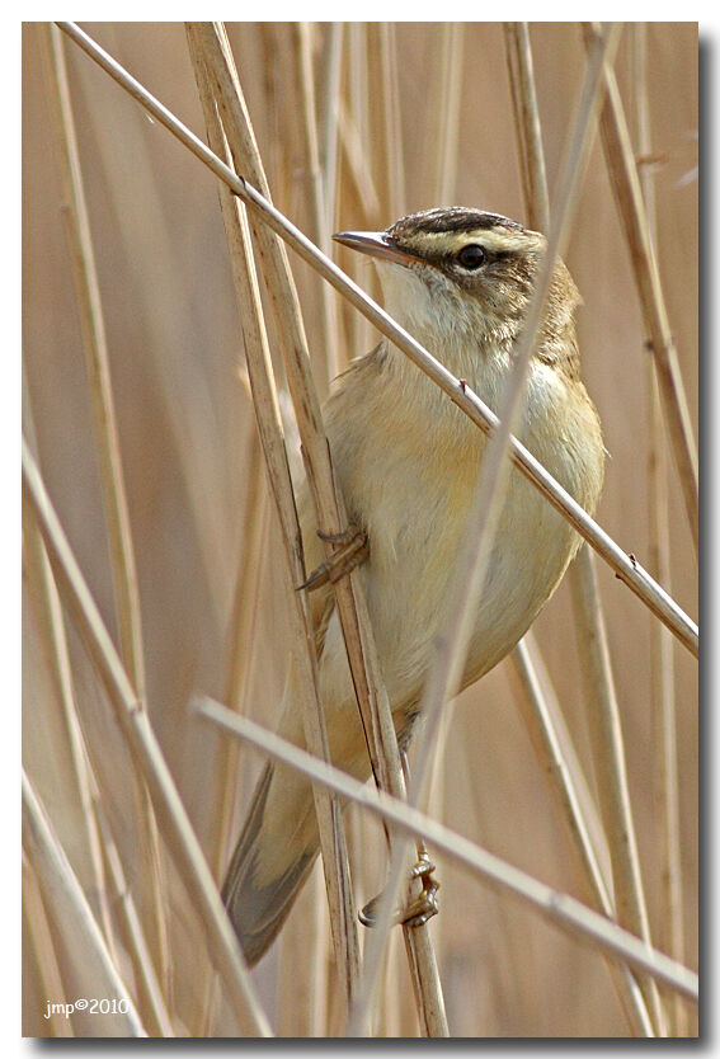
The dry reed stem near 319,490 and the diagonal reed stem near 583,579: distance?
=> about 6.1 cm
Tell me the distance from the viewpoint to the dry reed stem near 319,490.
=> about 25.7 cm
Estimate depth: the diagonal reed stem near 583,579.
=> about 29.7 cm
